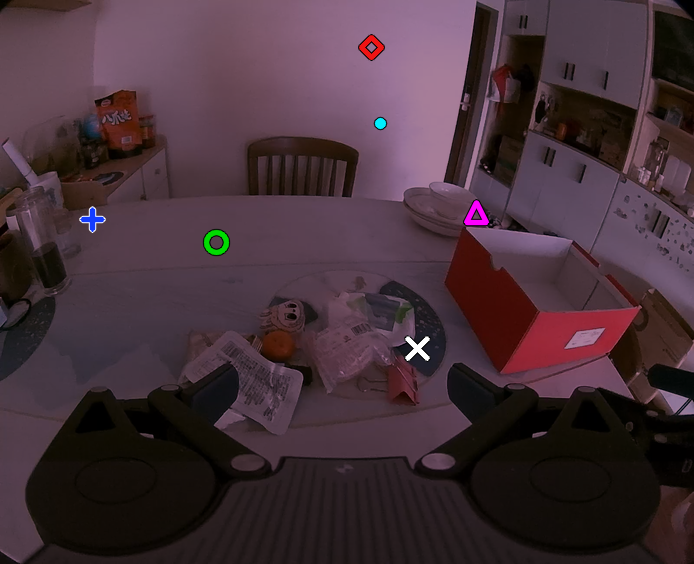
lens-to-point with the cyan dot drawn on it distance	1.283 m
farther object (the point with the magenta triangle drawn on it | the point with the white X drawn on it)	The point with the magenta triangle drawn on it
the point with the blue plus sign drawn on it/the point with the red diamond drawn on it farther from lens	The point with the red diamond drawn on it
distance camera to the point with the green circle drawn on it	0.561 m
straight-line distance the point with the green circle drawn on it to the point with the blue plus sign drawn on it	0.384 m
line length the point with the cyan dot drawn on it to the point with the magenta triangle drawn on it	0.792 m
